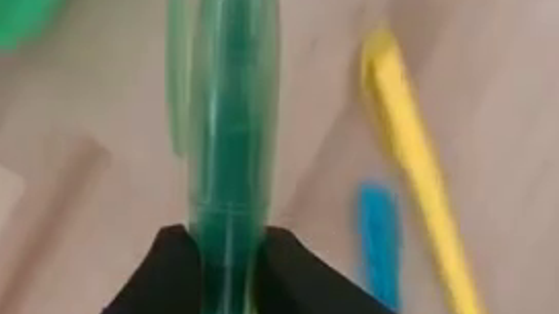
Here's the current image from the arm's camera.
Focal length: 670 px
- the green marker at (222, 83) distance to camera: 93 millimeters
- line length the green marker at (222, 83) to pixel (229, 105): 3 millimeters
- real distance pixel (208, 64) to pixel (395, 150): 180 millimeters
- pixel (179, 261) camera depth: 91 millimeters
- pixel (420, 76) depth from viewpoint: 270 millimeters
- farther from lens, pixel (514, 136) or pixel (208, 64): pixel (514, 136)
